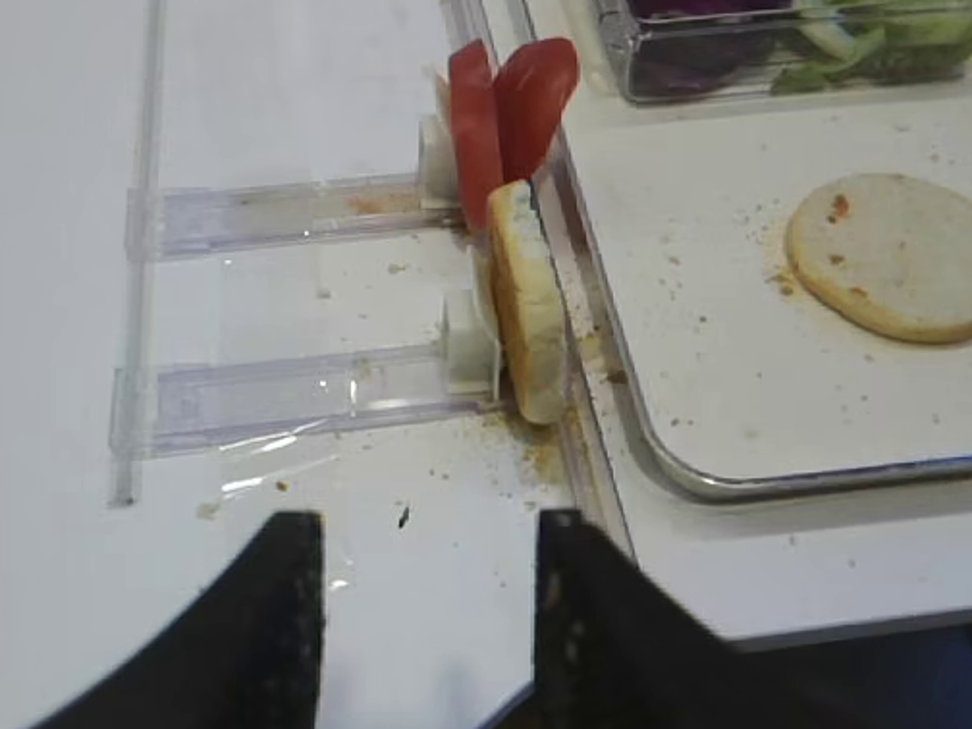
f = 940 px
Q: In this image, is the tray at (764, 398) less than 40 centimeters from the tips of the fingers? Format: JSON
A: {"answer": true}
